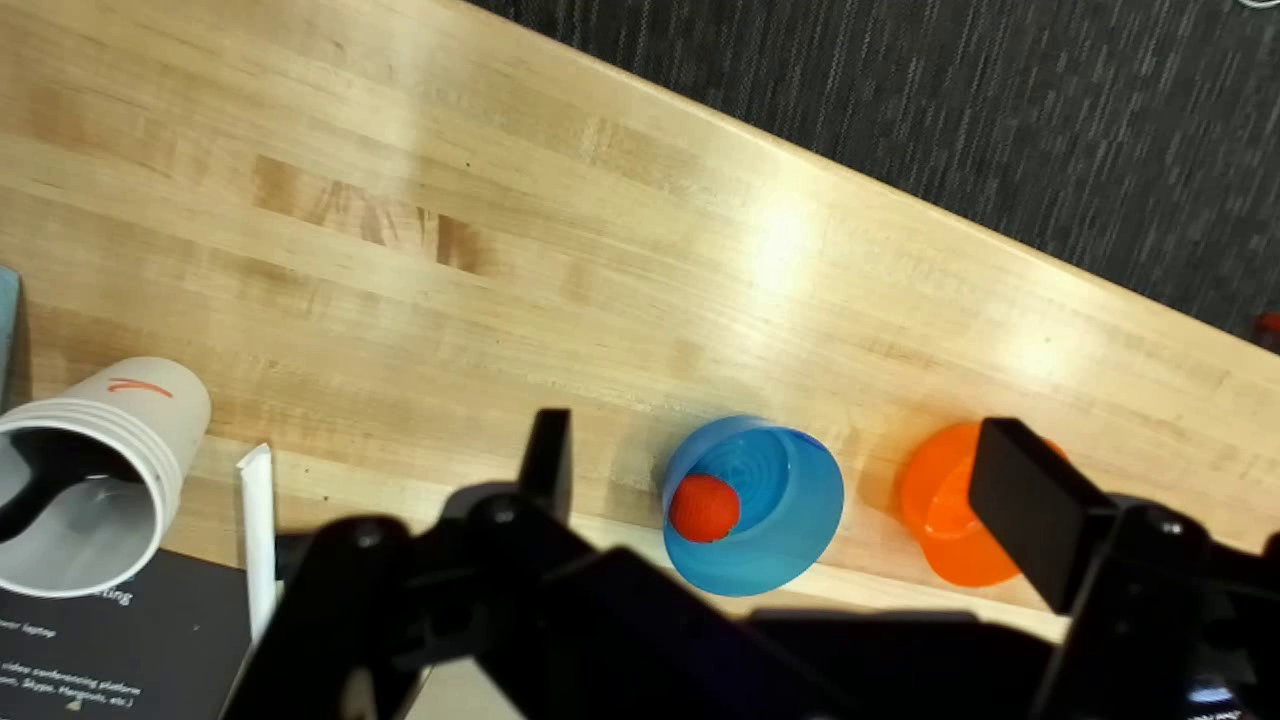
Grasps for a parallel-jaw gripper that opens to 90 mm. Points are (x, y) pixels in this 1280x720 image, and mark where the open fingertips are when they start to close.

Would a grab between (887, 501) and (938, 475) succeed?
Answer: Yes

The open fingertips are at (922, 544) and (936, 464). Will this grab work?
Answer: No

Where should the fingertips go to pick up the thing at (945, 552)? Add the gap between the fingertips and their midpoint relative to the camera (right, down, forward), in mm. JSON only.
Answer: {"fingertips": [[889, 520], [968, 490]], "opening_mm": 66, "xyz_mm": [211, 106, 538]}

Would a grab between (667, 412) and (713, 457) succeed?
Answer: Yes

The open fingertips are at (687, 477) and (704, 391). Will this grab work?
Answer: No

